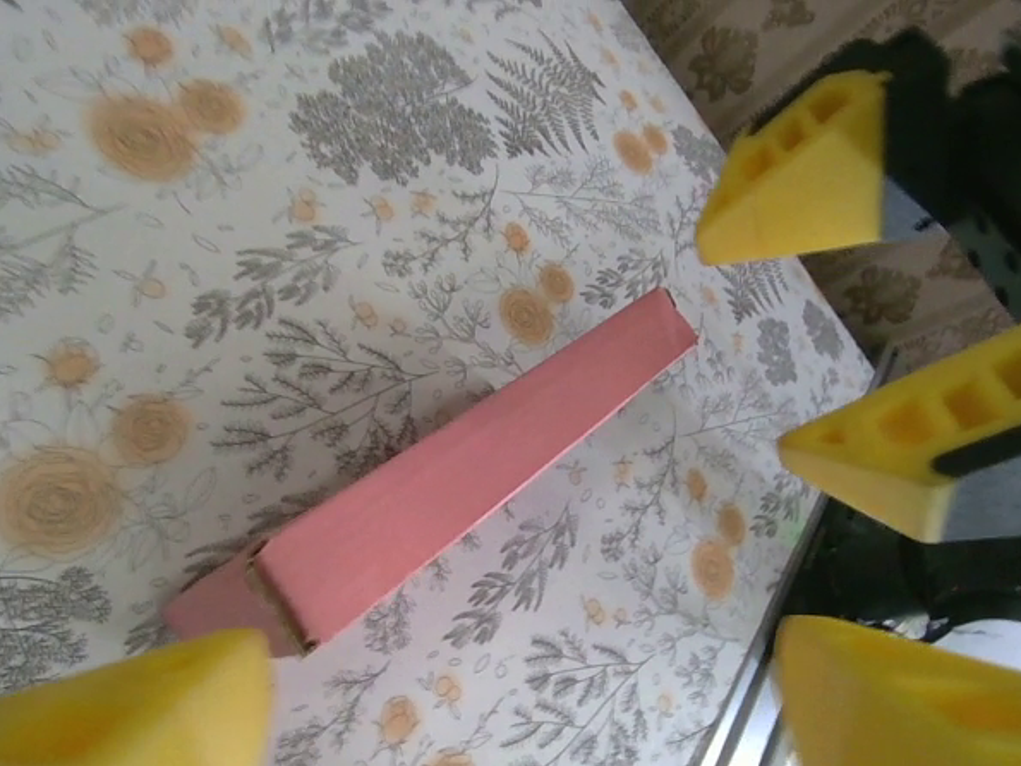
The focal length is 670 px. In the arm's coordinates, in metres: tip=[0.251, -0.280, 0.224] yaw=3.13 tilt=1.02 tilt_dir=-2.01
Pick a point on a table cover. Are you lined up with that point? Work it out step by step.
Table cover: pixel (266, 232)
Going straight down, the gripper lands at: (211, 697)
Gap right in the image ≈ -0.010 m, ignoring height (the point only appears right of the landing spot because of the viewpoint)
Gap up in the image ≈ 0.212 m
Image right, in the arm's axes = (cos(yaw), sin(yaw)) = (cos(3.13), sin(3.13)) = (-1.000, 0.012)
Image up, in the arm's axes = (-sin(yaw), cos(yaw)) = (-0.012, -1.000)
Move = gap right × image right + gap up × image up = -0.010 × (-1.000, 0.012) + 0.212 × (-0.012, -1.000) = (0.007, -0.212) m
Goal = tip + move = (0.251, -0.280) + (0.007, -0.212) = (0.258, -0.492) m
Distance to move = √(0.007² + (-0.212)²) = 0.212 m
Lined up (within 0.02 m)? 0.212 ≥ 0.02, so no
